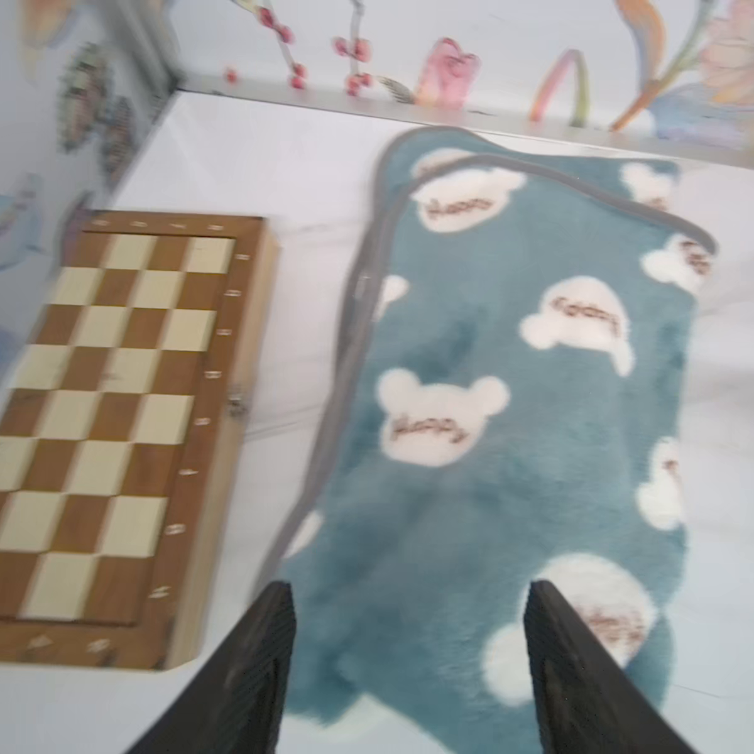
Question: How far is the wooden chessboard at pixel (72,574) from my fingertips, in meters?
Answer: 0.194 meters.

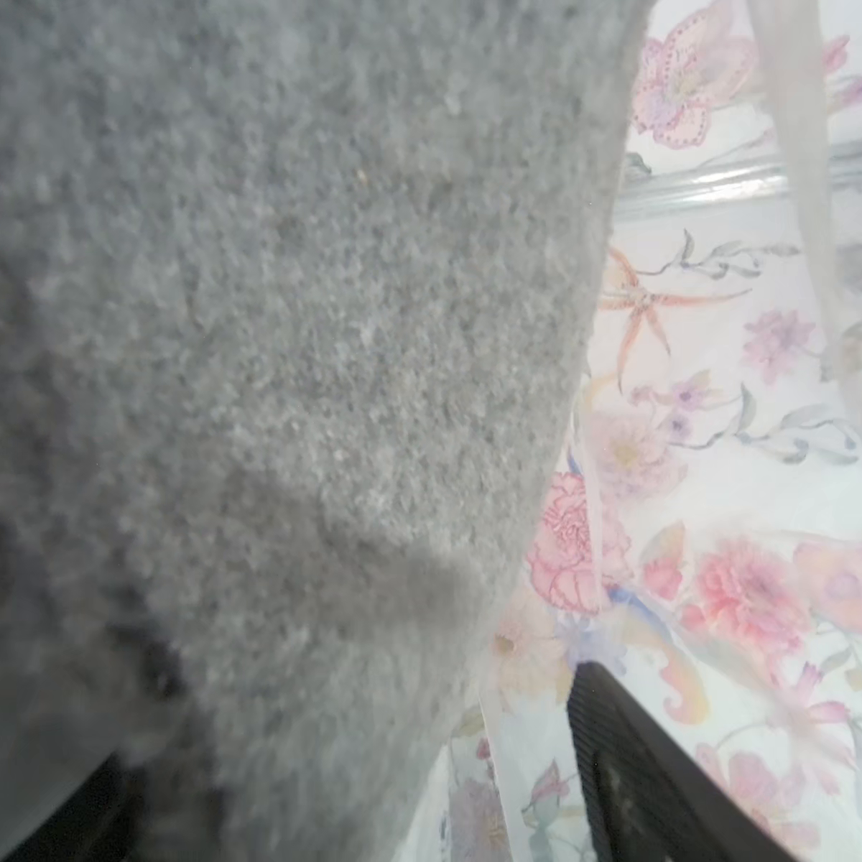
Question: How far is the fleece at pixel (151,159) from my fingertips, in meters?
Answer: 0.093 meters.

